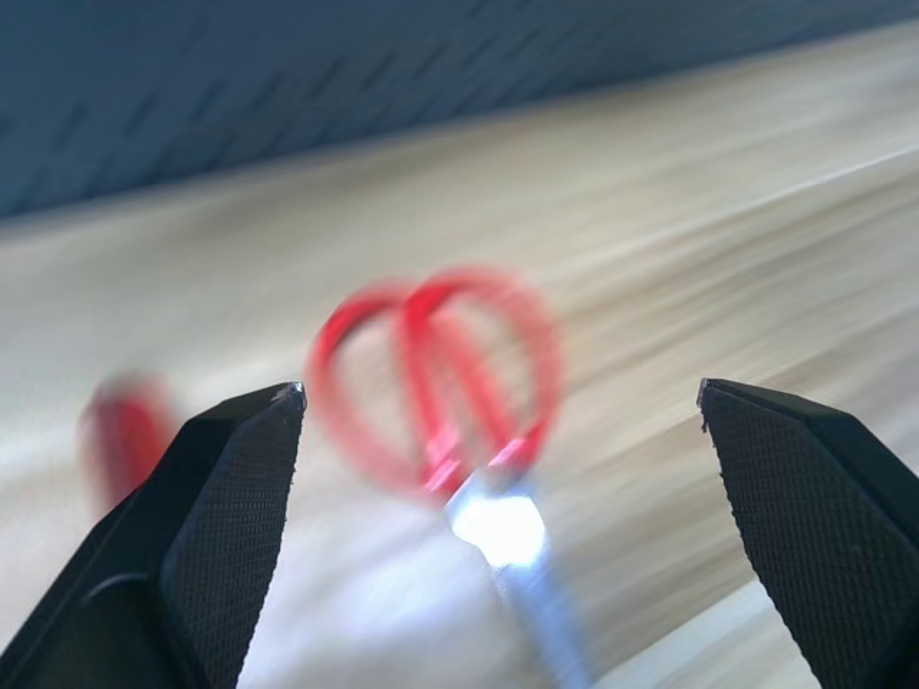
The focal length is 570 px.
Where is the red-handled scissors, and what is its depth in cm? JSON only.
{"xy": [480, 503], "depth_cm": 19.3}
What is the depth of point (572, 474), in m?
0.197
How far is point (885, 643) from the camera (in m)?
0.061
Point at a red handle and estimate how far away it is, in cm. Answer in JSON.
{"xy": [417, 345], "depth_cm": 22.0}
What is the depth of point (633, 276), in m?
0.240
